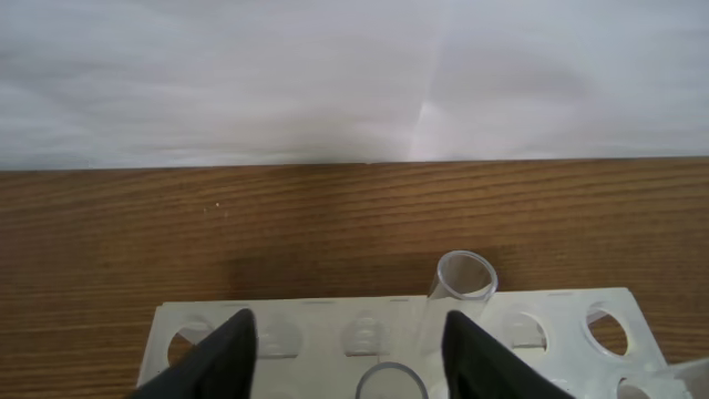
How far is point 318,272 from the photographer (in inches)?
9.36

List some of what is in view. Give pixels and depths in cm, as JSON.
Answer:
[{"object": "rack", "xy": [331, 366], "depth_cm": 12.2}, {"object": "wall", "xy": [331, 77], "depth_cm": 22.8}]

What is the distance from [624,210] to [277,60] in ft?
0.897

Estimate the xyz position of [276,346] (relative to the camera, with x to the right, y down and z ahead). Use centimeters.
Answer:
(-2.5, 5.0, 12.3)

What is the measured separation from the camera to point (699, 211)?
0.270m

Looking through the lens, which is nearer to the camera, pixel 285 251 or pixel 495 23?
pixel 495 23

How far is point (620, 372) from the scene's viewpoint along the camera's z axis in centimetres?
12.1

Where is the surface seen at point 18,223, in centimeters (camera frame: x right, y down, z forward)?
(-23.9, 1.6, 25.7)

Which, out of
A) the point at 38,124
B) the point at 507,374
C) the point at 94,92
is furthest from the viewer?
the point at 38,124

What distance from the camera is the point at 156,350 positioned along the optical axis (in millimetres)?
125

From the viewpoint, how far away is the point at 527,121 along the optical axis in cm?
26.4

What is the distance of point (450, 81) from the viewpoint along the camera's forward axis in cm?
23.3

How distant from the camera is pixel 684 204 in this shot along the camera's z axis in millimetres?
273

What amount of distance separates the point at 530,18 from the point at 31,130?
340 millimetres

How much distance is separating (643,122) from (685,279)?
0.117 m

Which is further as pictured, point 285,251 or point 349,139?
point 349,139

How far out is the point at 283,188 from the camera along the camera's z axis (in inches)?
10.92

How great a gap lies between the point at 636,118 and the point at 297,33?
10.03 inches
